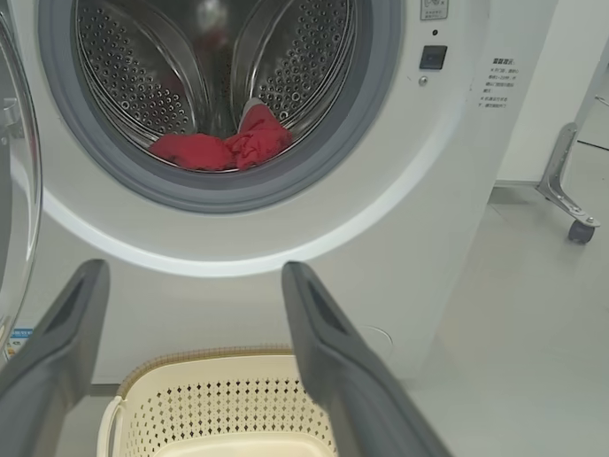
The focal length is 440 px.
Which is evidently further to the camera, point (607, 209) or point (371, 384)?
point (607, 209)

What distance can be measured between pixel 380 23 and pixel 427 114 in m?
0.102

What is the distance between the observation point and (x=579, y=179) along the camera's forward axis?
1.435 m

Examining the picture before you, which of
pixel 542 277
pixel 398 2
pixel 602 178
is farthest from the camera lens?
pixel 602 178

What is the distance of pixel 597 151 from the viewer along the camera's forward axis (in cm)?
166.2

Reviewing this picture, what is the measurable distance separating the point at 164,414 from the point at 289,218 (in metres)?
0.266

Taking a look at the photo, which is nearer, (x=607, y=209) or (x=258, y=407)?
(x=258, y=407)

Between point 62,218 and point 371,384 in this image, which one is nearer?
point 371,384

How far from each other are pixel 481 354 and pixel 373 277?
1.070 ft

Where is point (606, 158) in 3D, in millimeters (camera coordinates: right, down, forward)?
(959, -229, 1607)

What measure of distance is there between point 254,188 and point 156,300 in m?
0.176

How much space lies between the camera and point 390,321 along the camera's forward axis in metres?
0.570

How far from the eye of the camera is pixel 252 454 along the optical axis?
526 millimetres

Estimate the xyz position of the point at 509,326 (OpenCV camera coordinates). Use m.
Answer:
(0.333, 0.162, 0.824)

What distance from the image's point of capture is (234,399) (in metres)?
0.517

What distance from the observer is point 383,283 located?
0.532 meters

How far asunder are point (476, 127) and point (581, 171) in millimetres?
1237

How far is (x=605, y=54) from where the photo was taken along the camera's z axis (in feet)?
3.409

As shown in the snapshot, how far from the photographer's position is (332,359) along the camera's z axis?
75mm

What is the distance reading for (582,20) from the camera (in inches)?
38.95

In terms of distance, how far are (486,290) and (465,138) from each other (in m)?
0.524

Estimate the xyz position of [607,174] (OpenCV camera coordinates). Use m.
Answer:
(0.892, -0.168, 1.496)

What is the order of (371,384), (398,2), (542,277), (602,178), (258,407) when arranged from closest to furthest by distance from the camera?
(371,384) → (398,2) → (258,407) → (542,277) → (602,178)
